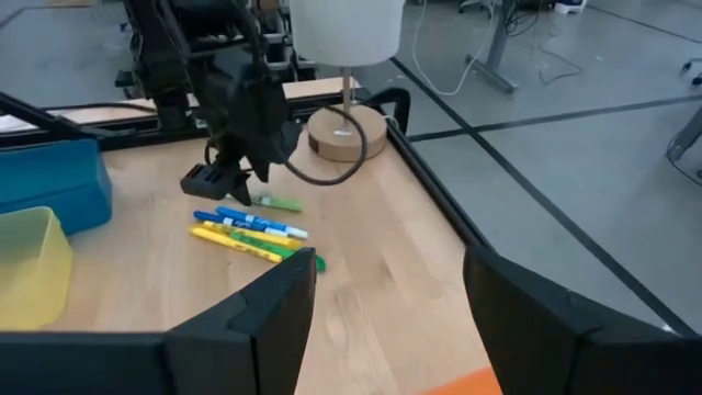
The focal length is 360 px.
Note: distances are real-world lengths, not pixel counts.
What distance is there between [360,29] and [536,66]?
315.5 cm

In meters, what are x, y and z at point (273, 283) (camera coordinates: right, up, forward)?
(-0.017, -0.019, 0.078)

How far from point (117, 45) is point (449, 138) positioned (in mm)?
2784

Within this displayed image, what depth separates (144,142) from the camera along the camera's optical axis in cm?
60.2

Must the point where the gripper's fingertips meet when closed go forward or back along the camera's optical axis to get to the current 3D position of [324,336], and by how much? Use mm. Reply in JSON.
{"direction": "forward", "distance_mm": 258}

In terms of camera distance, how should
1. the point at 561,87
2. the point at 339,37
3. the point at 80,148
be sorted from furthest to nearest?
the point at 561,87 → the point at 80,148 → the point at 339,37

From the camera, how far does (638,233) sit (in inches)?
63.91

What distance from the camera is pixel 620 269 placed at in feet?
4.801

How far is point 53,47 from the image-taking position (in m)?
2.829

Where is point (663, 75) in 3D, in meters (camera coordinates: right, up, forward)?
(2.603, 1.033, 2.951)

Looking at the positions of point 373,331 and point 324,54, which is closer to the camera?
point 373,331

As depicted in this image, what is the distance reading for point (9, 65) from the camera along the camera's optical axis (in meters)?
2.568

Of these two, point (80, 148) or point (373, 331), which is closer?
point (373, 331)

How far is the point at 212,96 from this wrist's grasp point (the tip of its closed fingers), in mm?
297

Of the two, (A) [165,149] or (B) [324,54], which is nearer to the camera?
(B) [324,54]

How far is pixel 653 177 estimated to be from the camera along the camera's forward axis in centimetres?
193.0

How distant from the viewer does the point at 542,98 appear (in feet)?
8.494

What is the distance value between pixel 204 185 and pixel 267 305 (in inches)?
14.00

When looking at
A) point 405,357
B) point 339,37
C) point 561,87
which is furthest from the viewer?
point 561,87

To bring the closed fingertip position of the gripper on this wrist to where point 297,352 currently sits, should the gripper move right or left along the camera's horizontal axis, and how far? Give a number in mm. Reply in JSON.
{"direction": "left", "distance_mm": 24}

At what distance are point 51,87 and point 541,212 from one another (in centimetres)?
311.2

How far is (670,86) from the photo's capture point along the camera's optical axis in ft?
9.176

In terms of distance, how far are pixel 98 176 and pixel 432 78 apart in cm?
269.6

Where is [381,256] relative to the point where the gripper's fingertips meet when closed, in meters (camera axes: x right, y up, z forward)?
(0.025, -0.054, 0.339)

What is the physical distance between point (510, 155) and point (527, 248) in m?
0.711

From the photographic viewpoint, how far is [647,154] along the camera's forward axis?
209.9cm

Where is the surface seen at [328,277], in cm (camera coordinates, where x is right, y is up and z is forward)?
(-2.9, -9.3, 42.2)
